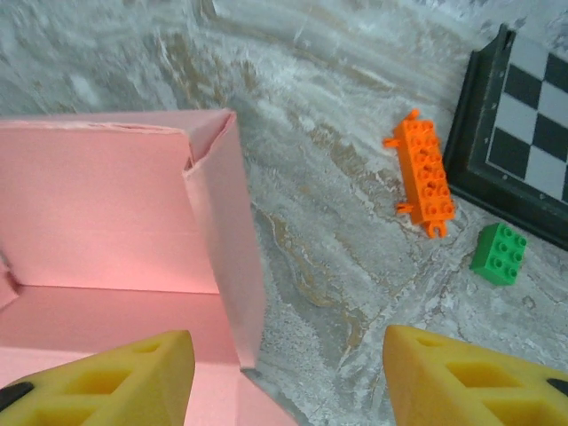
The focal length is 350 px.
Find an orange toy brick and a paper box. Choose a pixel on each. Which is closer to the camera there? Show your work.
Orange toy brick: at (429, 204), depth ~ 30.2 cm
Paper box: at (129, 241), depth ~ 17.2 cm
Depths: 17.2 < 30.2
Closer: paper box
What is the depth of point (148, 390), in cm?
6.7
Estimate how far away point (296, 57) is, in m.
0.334
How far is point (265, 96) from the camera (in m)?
0.316
